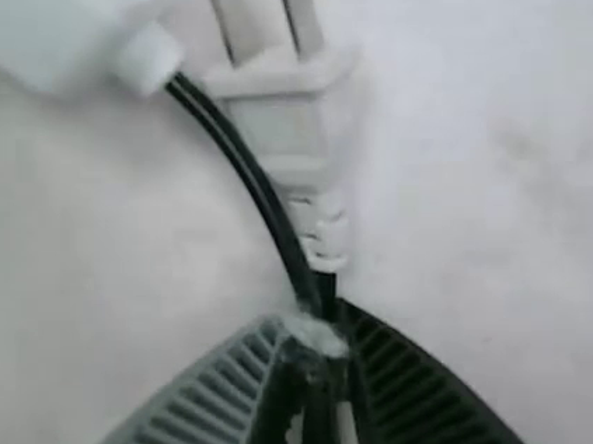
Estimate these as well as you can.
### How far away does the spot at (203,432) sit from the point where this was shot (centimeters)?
11.1 cm from the camera.

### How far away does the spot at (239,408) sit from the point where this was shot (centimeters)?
11.6 cm from the camera.

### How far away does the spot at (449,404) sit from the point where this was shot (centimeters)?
11.6 cm from the camera.

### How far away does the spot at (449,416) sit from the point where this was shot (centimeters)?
11.3 cm from the camera.

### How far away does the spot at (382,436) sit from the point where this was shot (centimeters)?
11.2 cm from the camera.

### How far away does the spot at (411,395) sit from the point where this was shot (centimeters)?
11.9 cm from the camera.

